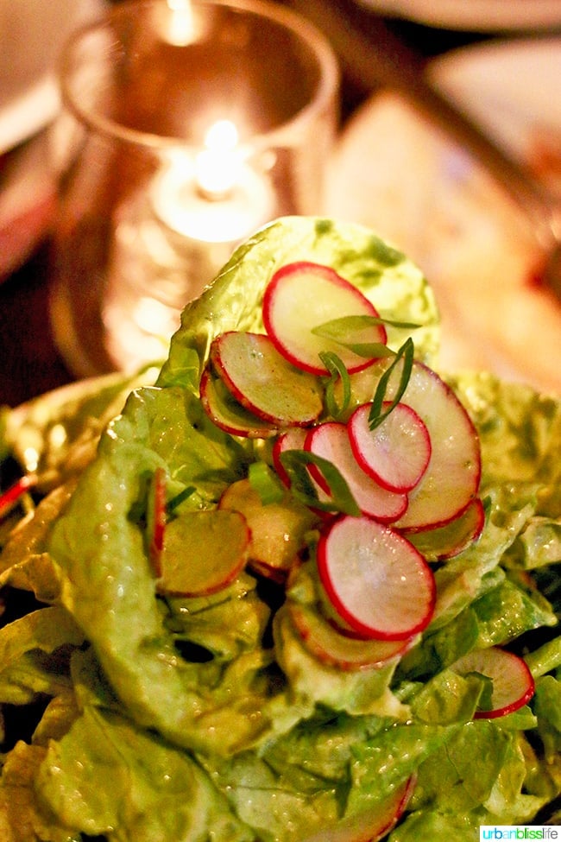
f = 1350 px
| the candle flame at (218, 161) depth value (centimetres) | 40 |
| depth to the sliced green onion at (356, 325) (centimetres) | 31 |
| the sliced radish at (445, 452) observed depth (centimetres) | 30 |
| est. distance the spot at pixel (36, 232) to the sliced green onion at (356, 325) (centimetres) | 19 |
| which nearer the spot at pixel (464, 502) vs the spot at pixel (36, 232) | spot at pixel (464, 502) |
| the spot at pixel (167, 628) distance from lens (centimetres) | 28 |
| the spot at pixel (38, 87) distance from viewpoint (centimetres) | 47 |
